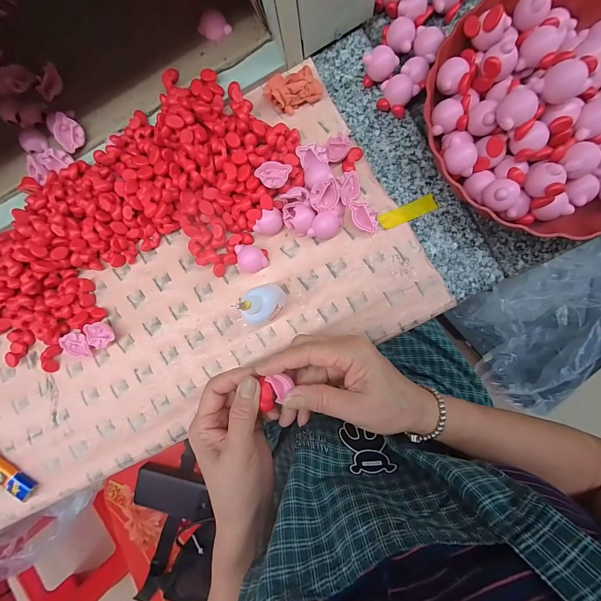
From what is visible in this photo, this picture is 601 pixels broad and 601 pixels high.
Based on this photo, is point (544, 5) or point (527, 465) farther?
point (544, 5)

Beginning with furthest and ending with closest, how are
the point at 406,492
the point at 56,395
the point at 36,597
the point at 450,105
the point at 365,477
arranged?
the point at 36,597
the point at 56,395
the point at 450,105
the point at 365,477
the point at 406,492

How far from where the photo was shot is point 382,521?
0.20 metres

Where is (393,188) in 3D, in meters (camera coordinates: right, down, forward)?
(0.101, -0.121, 0.323)

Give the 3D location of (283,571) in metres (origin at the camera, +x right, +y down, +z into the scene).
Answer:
(-0.011, 0.178, 0.196)

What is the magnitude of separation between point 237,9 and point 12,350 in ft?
1.50

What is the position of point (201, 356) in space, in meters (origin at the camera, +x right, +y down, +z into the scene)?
(-0.110, 0.062, 0.332)

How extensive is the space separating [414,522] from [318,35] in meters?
0.45

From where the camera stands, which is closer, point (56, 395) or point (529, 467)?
point (529, 467)

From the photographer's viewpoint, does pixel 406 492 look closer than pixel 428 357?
Yes

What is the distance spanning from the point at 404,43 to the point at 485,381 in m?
0.86

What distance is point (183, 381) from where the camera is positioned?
0.33 m

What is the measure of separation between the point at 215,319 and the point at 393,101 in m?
0.30

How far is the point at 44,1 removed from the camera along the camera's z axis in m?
0.37

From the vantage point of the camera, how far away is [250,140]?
0.31 metres

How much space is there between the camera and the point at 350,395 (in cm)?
24.0

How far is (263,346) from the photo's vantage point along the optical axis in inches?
12.84

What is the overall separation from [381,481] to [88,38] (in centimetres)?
61.7

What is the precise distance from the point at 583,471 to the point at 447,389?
0.14 meters

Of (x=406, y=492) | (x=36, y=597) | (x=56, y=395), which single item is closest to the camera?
(x=406, y=492)

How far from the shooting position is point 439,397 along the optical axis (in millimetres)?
255

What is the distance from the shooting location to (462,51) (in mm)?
301

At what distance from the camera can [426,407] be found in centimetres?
24.5
